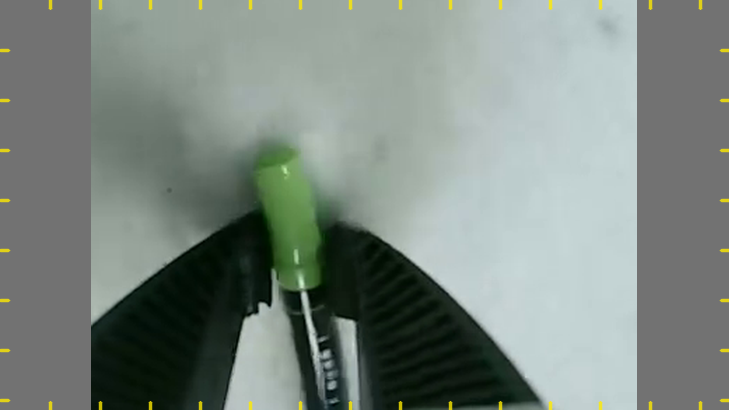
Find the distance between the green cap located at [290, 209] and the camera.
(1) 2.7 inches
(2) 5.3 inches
2

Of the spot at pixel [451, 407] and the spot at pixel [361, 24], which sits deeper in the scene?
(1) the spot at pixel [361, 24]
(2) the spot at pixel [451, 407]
1

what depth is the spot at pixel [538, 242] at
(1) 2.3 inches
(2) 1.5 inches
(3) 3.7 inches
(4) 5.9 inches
4

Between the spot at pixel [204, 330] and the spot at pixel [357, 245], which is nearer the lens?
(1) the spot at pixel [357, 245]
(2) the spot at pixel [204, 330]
2

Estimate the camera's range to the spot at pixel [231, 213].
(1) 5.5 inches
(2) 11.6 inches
1

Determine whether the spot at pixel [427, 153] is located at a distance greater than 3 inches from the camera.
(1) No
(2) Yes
2

